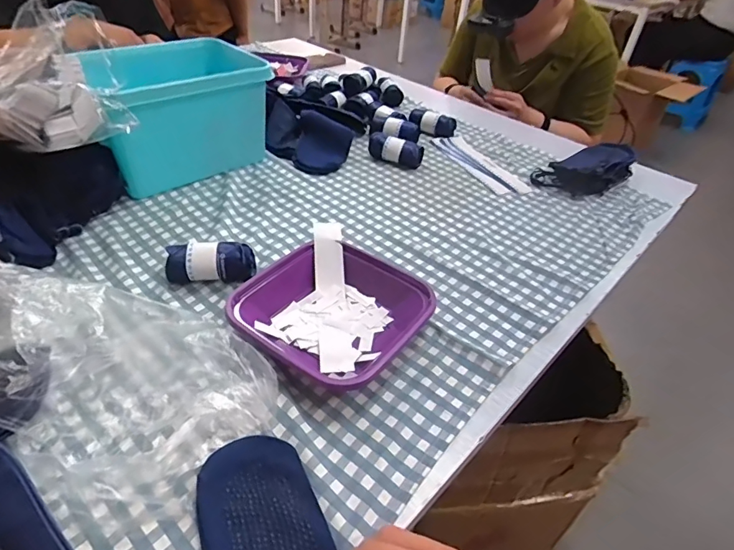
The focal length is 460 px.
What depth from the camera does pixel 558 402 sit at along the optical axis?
0.973 metres

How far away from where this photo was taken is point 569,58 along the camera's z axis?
4.080ft

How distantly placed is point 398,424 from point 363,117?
72.5 centimetres

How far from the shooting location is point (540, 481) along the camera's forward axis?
0.851 m

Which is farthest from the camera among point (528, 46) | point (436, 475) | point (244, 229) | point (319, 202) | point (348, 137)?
point (528, 46)

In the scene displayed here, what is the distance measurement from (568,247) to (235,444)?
0.536m

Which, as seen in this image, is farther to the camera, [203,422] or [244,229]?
[244,229]

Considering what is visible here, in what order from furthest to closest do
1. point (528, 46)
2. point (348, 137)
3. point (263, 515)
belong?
point (528, 46) > point (348, 137) > point (263, 515)

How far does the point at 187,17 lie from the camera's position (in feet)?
5.448

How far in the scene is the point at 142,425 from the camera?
15.85 inches

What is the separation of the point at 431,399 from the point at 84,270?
0.433 m

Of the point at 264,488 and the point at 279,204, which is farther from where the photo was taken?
the point at 279,204

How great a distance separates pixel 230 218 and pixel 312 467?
0.400 meters

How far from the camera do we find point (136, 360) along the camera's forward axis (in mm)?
461

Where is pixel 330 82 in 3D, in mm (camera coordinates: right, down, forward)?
(-84, -448, 1075)

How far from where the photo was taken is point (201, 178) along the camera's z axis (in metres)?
0.754

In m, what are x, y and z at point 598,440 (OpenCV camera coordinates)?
(0.397, 0.283, 0.794)

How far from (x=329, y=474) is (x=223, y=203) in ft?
1.469

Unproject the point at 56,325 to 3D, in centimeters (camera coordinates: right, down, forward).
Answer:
(-28.6, 4.6, 42.6)

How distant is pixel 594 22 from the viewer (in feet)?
3.961

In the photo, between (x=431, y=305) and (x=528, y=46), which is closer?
(x=431, y=305)

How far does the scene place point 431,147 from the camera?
91.9 cm

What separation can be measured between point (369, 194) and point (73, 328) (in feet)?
1.533
